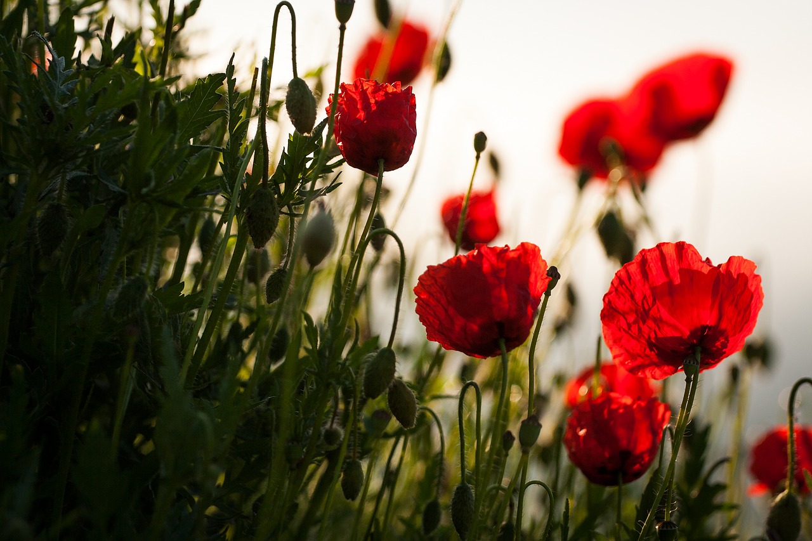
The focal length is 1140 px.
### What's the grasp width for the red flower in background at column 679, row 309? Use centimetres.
6.5 cm

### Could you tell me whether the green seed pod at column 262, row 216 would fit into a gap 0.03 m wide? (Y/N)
Y

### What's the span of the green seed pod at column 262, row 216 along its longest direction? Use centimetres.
2.4 cm

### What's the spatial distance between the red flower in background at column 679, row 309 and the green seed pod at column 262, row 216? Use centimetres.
17.1 cm

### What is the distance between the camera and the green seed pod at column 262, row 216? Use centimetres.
43.2 cm

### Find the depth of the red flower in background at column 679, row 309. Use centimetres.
45.8 cm

